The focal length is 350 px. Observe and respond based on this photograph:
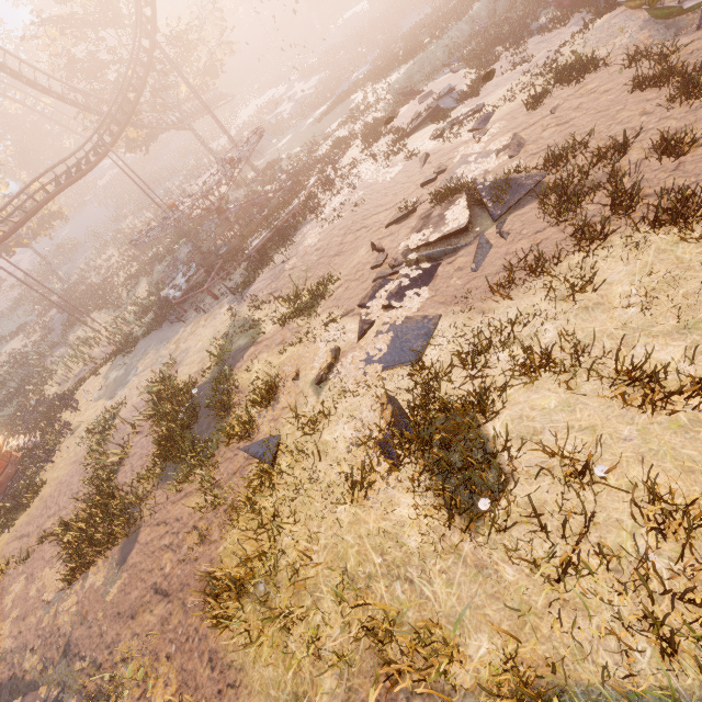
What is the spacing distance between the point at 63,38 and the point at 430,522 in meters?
46.3

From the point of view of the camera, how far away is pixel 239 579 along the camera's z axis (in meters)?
5.70

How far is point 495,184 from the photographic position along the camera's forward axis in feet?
30.5

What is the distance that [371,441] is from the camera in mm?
6297

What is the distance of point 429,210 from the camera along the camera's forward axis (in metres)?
11.4

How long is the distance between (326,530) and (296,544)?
0.50 m

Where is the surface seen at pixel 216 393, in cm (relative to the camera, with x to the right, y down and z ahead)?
(-418, 131, 1091)

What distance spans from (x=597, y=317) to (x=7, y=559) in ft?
61.9

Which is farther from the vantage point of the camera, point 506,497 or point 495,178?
point 495,178

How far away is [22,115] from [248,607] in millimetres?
94223

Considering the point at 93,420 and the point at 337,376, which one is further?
the point at 93,420

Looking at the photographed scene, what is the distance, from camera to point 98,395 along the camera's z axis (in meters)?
19.3

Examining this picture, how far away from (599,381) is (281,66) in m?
76.1

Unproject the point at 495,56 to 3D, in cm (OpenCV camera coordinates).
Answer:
(702, -1434, 1709)

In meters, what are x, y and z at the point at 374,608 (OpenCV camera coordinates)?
(0.29, 3.11, 4.25)

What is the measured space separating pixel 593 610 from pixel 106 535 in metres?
10.7

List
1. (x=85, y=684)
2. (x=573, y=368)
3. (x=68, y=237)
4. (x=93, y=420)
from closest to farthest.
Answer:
1. (x=573, y=368)
2. (x=85, y=684)
3. (x=93, y=420)
4. (x=68, y=237)

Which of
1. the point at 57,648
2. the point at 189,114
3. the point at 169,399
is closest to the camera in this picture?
the point at 57,648

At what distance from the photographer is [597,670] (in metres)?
3.00

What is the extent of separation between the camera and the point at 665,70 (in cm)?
857

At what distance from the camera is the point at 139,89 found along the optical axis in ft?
81.7

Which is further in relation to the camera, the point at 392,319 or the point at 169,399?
the point at 169,399

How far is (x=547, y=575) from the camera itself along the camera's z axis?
339 cm
